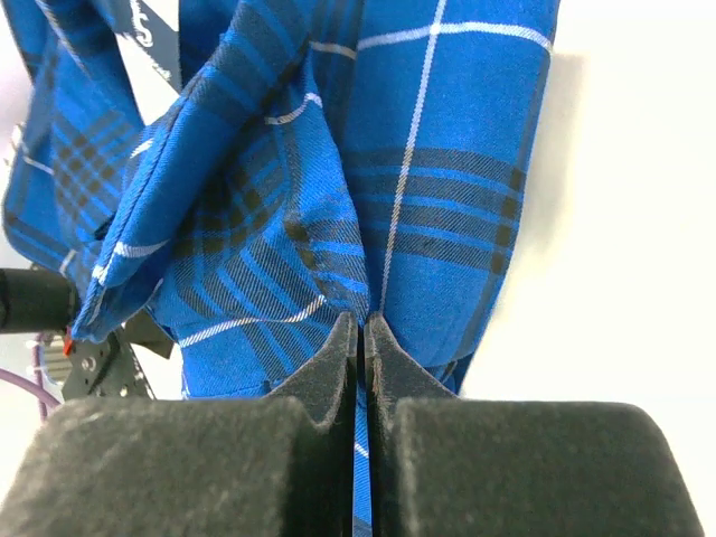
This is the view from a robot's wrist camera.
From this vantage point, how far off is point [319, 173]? Close to 0.152 metres.
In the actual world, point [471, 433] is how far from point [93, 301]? I get 0.164 metres.
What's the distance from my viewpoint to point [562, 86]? The camera is 0.193 metres from point [562, 86].
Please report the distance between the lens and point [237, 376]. It's about 0.168 metres away.
